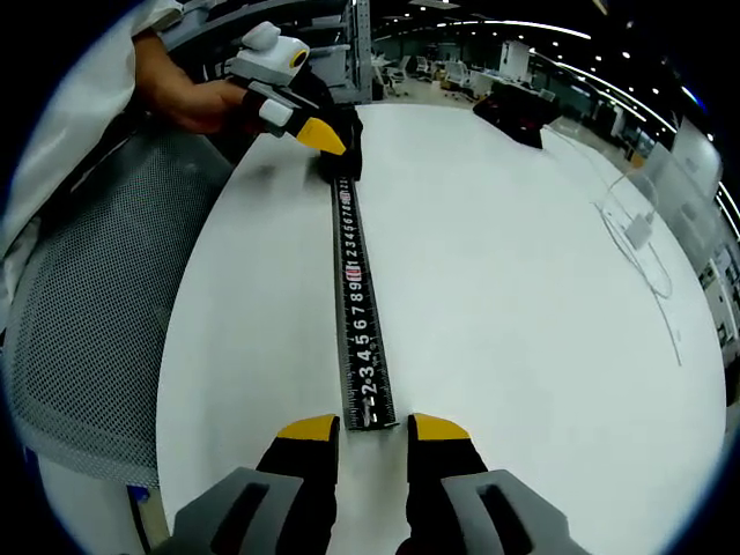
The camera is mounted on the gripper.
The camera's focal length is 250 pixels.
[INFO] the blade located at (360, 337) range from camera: 0.141 m.
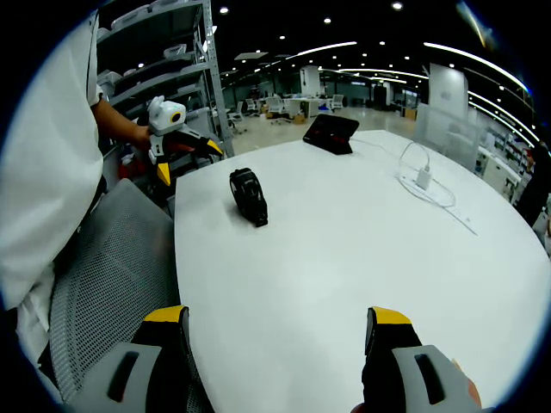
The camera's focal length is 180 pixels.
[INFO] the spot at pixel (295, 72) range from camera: 4.512 m.
